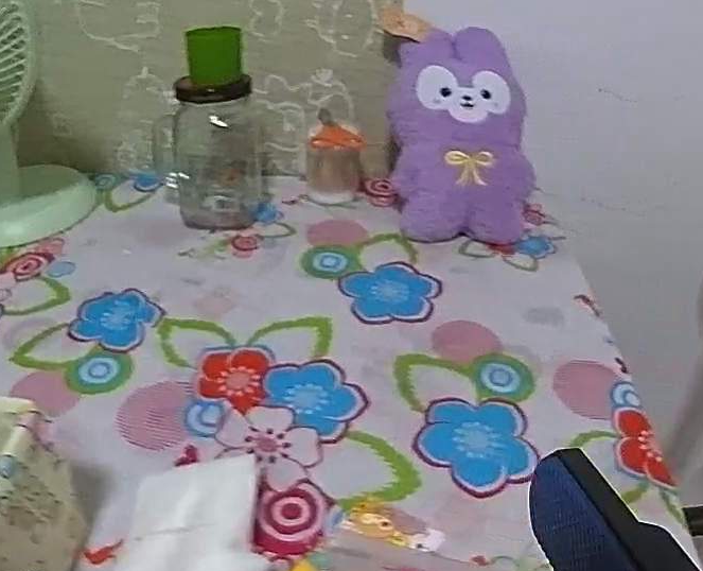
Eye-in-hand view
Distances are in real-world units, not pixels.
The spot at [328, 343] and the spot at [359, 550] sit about 22.8 cm from each other.
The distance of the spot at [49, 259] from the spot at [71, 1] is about 30.1 cm.
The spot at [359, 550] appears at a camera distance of 25.7 cm.
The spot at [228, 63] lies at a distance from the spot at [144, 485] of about 37.6 cm.
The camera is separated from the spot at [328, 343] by 47.4 cm.
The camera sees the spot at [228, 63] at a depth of 54.8 cm.
